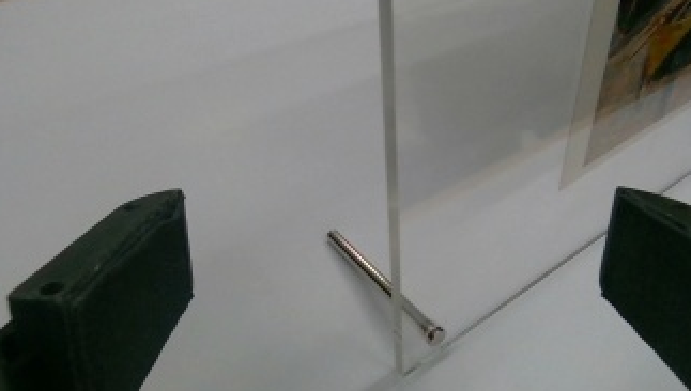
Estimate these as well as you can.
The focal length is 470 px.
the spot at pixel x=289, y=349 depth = 17.8cm
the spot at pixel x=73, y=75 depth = 29.9cm
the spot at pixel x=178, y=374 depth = 17.0cm
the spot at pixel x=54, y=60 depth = 31.1cm
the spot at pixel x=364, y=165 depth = 24.9cm
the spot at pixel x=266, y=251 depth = 20.9cm
